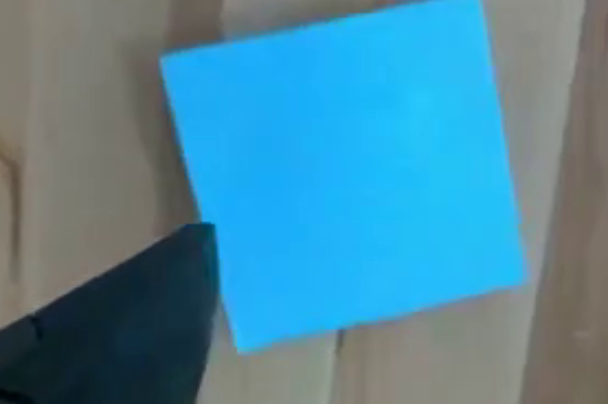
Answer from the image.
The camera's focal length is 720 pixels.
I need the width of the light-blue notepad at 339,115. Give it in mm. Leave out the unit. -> 75
